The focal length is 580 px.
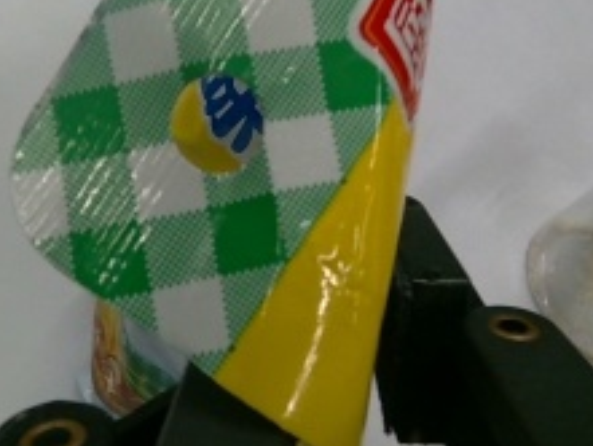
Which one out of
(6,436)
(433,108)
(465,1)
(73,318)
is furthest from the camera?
(465,1)

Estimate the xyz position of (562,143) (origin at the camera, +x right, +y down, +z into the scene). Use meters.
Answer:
(0.152, -0.045, 0.335)

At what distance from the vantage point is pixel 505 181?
1.009ft

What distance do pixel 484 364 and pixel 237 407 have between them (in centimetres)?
2.9

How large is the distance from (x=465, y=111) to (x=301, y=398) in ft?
0.939

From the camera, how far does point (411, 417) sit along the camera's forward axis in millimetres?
84

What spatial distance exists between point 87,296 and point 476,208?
0.616 feet

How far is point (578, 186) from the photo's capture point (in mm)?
323

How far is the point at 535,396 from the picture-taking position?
63mm

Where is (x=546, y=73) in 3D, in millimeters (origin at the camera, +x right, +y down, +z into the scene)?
(154, -92, 362)

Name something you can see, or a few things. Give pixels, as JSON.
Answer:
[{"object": "pouch", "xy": [253, 175]}]

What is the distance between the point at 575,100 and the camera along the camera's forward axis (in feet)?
1.178

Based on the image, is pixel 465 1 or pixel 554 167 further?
pixel 465 1

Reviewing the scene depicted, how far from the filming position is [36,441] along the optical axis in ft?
0.196

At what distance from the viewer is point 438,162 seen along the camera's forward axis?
0.981 ft

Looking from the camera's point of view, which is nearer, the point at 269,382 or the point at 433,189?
the point at 269,382

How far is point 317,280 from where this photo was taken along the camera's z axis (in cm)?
6.9

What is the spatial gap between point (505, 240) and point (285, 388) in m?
0.247
